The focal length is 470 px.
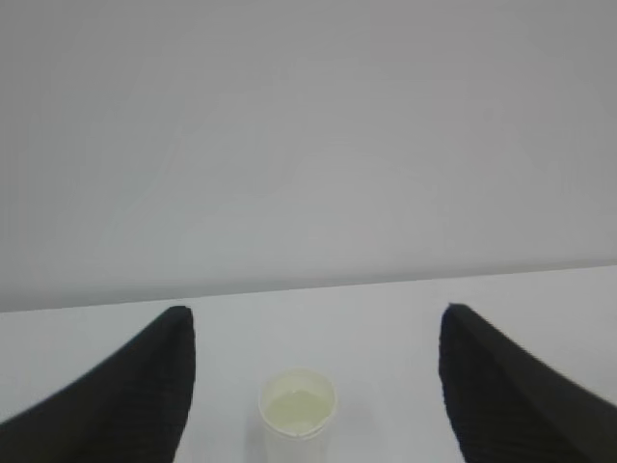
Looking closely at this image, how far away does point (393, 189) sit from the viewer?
0.653 meters

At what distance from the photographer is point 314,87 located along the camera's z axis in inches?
22.17

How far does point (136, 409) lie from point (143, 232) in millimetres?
586

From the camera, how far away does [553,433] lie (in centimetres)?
6.7

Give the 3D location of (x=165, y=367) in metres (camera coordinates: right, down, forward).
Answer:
(-0.030, 0.032, 0.099)

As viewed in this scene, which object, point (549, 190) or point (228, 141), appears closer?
point (228, 141)

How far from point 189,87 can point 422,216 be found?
1.198ft

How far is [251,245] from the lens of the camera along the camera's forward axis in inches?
26.51

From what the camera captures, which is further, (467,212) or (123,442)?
(467,212)

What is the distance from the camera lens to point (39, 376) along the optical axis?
0.533 meters

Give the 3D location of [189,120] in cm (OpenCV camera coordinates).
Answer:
(-14.2, -11.4, 56.5)

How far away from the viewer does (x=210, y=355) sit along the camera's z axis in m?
0.569

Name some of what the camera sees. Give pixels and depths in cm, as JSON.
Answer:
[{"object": "paper cup", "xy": [296, 416], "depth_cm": 41.2}]

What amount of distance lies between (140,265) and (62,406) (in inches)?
24.62

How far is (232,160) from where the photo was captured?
598mm

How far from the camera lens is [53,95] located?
0.535 meters

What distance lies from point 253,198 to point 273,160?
0.199ft

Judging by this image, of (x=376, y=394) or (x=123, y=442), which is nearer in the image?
(x=123, y=442)
